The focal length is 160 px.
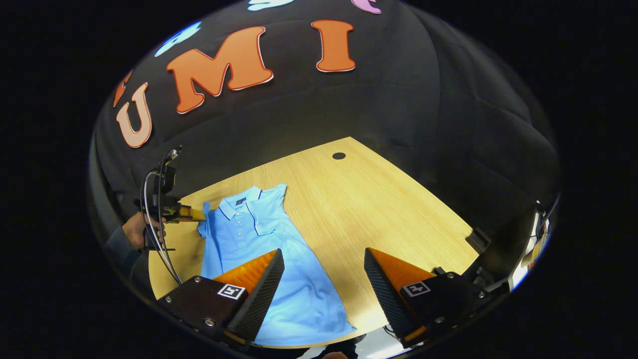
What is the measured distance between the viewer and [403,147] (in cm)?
66.7

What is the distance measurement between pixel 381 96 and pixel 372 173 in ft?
1.270

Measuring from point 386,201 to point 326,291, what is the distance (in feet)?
0.940

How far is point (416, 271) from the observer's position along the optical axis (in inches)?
3.30

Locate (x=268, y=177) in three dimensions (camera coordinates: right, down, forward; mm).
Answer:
(-192, -30, 571)

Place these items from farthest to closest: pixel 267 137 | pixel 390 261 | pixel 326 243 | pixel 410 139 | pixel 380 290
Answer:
pixel 410 139, pixel 267 137, pixel 326 243, pixel 390 261, pixel 380 290

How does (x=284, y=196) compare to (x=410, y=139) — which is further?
(x=410, y=139)

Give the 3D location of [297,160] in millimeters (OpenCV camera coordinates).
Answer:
(-92, -110, 632)

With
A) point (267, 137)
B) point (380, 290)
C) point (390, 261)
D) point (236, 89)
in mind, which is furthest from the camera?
point (267, 137)

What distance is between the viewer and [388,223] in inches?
13.42

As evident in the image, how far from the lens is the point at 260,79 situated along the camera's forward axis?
1.212ft

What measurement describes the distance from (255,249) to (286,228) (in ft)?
0.327

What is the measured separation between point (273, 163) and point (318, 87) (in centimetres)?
38.7

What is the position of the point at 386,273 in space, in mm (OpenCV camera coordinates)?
(48, 73, 91)

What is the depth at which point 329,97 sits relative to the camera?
20.13 inches

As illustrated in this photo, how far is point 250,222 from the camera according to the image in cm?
40.1

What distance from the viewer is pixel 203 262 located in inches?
11.36

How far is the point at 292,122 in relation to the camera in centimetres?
54.9

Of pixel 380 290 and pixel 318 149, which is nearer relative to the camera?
pixel 380 290

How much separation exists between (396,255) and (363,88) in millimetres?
638

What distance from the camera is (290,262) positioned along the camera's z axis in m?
0.294

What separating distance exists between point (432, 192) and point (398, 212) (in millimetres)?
589

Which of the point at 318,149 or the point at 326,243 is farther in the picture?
the point at 318,149
